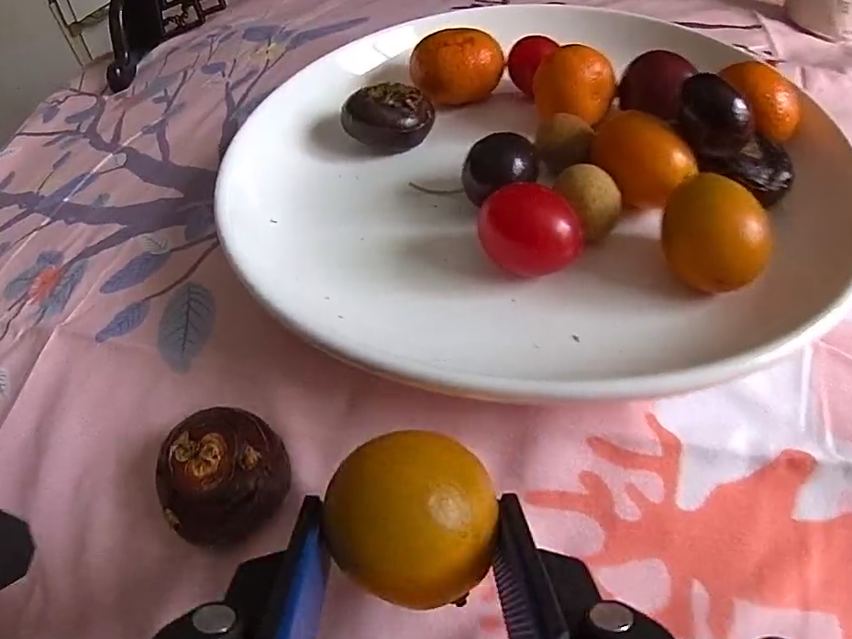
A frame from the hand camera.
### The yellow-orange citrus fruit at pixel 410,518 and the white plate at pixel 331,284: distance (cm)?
10.7cm.

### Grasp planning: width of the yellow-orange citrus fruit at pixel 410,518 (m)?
0.034m.

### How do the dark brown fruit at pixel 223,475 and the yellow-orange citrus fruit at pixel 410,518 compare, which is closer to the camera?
The yellow-orange citrus fruit.

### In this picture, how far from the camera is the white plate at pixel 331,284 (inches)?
7.4in.

